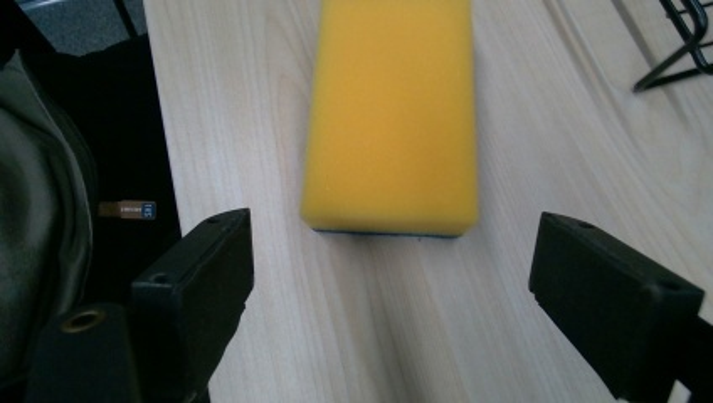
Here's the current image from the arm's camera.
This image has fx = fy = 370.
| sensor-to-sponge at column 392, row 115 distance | 15 centimetres |
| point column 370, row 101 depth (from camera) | 15 centimetres |
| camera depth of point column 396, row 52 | 16 centimetres |
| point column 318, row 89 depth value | 16 centimetres |
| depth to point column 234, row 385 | 16 centimetres |
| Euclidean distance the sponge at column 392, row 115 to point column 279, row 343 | 11 centimetres |
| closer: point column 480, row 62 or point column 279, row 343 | point column 279, row 343 |
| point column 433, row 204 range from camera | 14 centimetres |
